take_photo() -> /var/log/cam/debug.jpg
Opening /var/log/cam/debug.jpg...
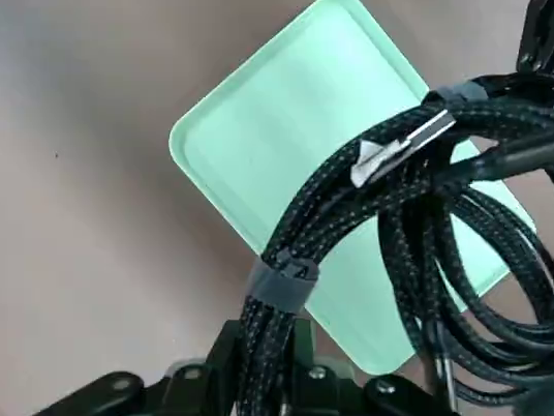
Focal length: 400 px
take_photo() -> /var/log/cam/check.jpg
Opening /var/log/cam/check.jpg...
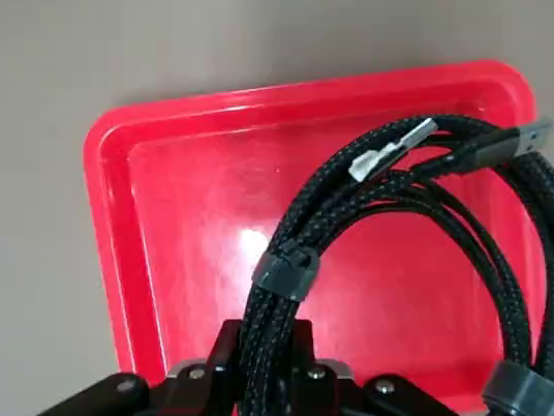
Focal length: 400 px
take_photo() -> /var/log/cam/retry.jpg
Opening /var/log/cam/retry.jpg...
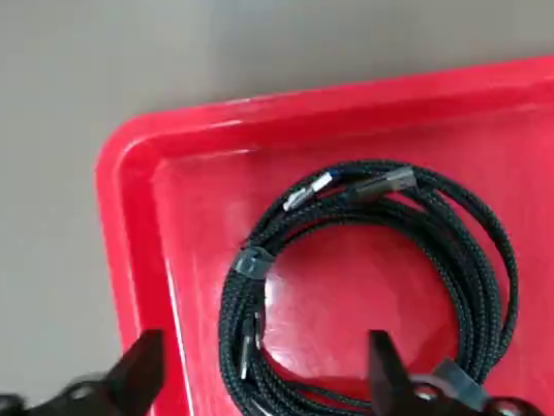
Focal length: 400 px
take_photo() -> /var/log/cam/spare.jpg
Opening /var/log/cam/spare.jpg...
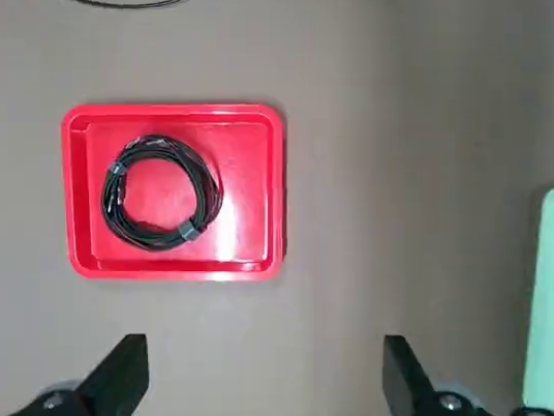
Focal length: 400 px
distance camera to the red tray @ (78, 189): 629 millimeters.
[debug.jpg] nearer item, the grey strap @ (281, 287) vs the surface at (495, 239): The grey strap @ (281, 287).
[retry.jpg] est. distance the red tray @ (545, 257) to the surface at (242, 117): 213 millimeters.
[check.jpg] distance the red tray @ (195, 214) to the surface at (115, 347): 131 millimeters.
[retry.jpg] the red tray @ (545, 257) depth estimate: 254 millimeters.
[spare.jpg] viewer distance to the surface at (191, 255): 648 millimeters.
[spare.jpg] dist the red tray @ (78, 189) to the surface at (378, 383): 572 millimeters.
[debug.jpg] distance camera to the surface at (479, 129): 123 millimeters.
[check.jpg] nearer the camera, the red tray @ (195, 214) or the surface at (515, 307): The surface at (515, 307).
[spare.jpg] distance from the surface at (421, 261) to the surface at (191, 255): 365 millimeters.
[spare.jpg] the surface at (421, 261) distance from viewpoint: 626 millimeters.
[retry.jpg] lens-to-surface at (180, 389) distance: 259 millimeters.
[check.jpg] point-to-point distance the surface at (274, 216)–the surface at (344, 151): 192 millimeters.
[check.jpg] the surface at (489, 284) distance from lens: 149 millimeters.
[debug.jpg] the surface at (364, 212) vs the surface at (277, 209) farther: The surface at (277, 209).
